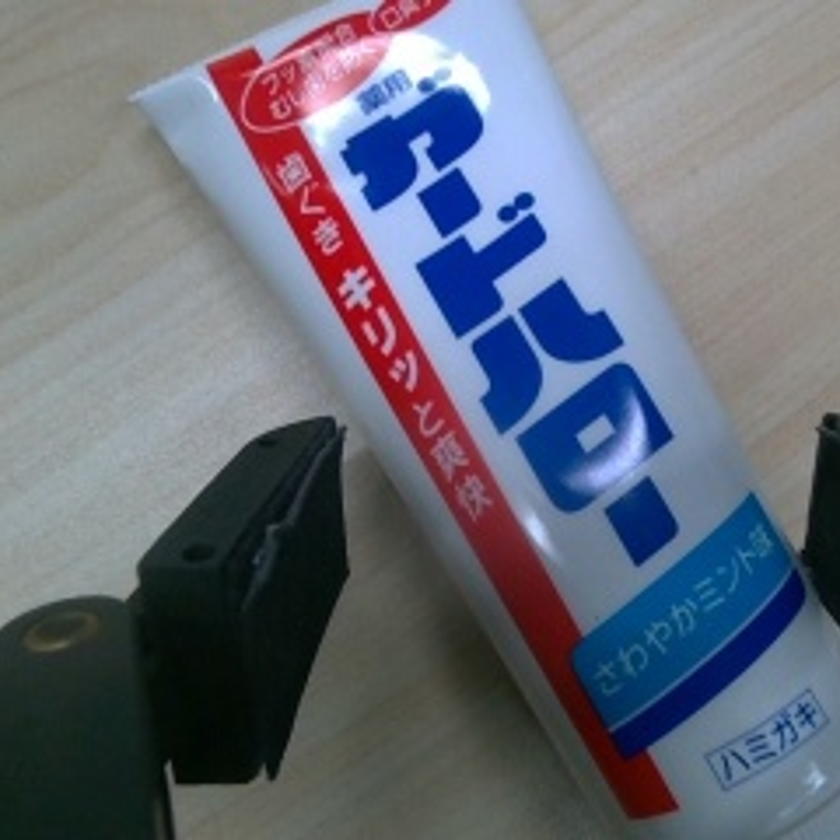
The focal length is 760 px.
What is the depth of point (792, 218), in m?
0.14
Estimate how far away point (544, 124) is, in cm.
10.7
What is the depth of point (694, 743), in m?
0.10
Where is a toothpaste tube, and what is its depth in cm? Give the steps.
Location: (372, 134)
Edges: (428, 534), (694, 360)
Apparent span = √((694 − 428)² + (534 − 360)²) = 318 px
Actual span ≈ 4.3 cm
Depth = focal length × actual span ÷ apparent span = 760 × 4.3 ÷ 318 = 10.3 cm
